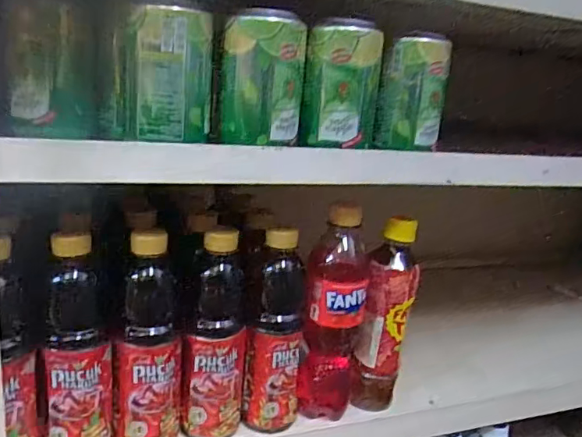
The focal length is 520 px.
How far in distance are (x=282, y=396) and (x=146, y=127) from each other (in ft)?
0.89

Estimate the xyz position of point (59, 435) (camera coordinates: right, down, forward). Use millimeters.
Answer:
(-188, 176, 421)

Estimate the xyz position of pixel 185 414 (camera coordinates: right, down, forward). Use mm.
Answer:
(-94, 175, 463)

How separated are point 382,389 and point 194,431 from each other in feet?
0.63

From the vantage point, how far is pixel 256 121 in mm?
389

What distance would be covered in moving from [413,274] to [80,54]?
0.34 meters

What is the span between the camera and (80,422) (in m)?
0.42

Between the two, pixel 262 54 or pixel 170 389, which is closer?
pixel 262 54

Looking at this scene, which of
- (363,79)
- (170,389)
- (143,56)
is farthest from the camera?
(170,389)

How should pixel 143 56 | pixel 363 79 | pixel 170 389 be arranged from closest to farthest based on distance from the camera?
pixel 143 56 → pixel 363 79 → pixel 170 389

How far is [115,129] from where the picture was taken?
0.42m

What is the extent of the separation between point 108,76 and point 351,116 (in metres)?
0.20

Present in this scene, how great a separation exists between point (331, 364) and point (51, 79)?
1.145ft

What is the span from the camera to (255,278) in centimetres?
45.8

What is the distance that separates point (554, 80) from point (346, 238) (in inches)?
11.65

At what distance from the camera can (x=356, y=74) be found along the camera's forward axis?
1.311ft

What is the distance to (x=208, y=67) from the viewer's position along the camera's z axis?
385 mm

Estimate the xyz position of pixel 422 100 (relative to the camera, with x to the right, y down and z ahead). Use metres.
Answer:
(0.110, -0.099, 0.433)

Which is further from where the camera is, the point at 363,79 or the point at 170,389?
the point at 170,389

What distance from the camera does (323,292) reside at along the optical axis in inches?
18.58

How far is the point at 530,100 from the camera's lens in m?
0.59

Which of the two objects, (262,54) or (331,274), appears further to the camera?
(331,274)

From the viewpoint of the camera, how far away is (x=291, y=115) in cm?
39.5
